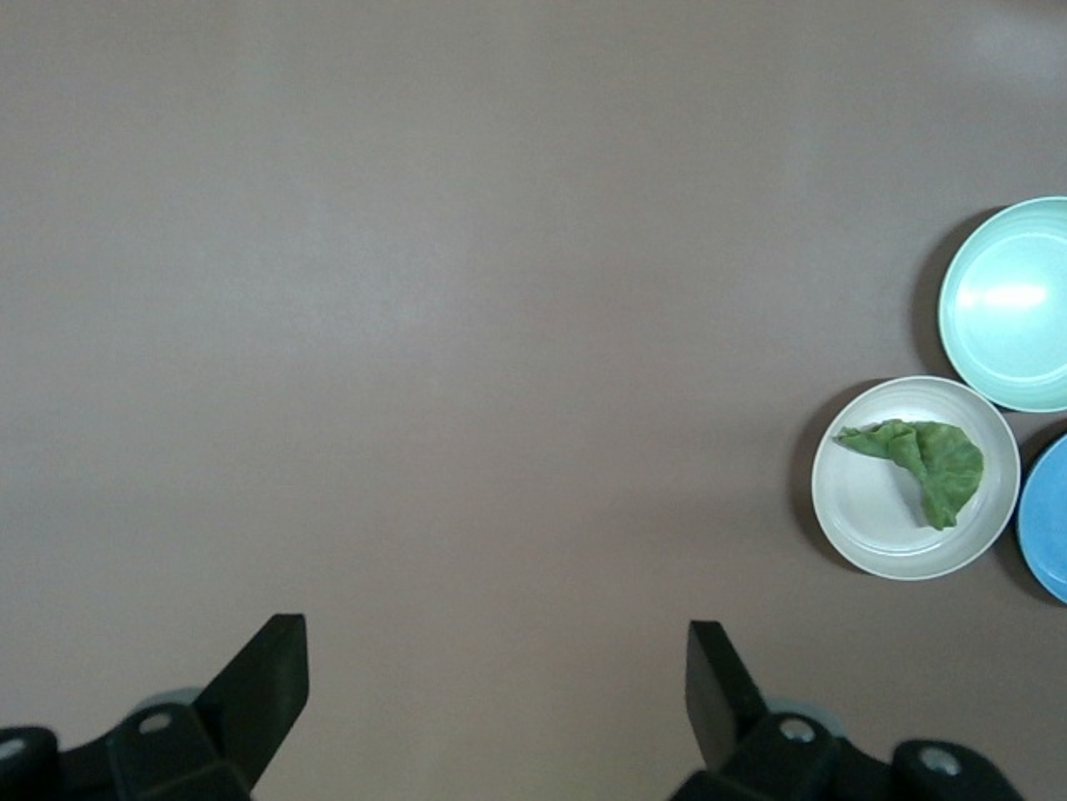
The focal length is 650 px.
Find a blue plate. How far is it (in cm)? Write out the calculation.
Position in the image: (1002, 312)
Edges: (1002, 211), (1002, 406)
Apparent size = 406 - 211 = 195 px
Real size ≈ 18.1 cm
Distance = focal length · real size / apparent size = 650 · 18.1 / 195 = 60.3 cm
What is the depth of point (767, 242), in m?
0.618
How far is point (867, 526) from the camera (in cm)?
63.4
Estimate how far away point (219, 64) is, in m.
0.608
